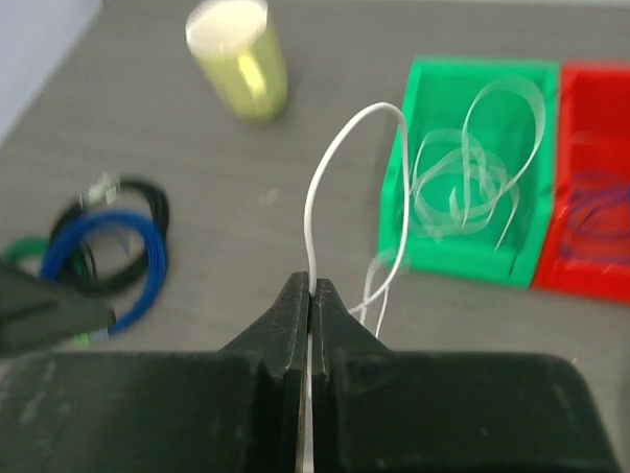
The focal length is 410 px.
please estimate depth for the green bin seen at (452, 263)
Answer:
32.4 centimeters
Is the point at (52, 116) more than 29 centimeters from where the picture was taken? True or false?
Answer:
true
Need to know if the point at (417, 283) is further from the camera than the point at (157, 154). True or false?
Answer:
false
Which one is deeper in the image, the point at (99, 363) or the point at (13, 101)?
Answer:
the point at (13, 101)
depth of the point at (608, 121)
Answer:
35.8 centimeters
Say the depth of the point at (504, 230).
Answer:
36.1 centimeters
